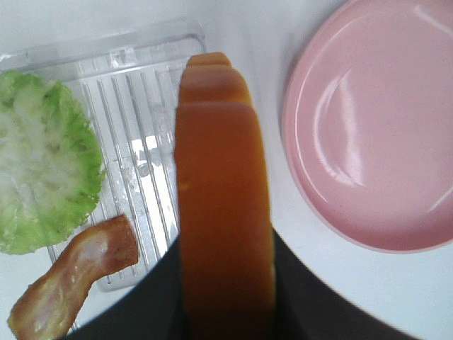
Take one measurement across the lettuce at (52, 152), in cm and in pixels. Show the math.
Actual size ≈ 10.9 cm
Edge pixels: (52, 81), (52, 244)
Size in pixels = 244 − 81 = 163 px
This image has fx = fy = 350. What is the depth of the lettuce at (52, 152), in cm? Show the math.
Distance = focal length × actual size / size in pixels = 350 × 10.9 / 163 = 23.4 cm
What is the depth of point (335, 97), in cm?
28.7
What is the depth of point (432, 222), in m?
0.302
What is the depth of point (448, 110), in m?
0.299
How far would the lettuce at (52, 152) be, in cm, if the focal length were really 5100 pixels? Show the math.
Distance = focal length × actual size / size in pixels = 5100 × 10.9 / 163 = 341.0 cm
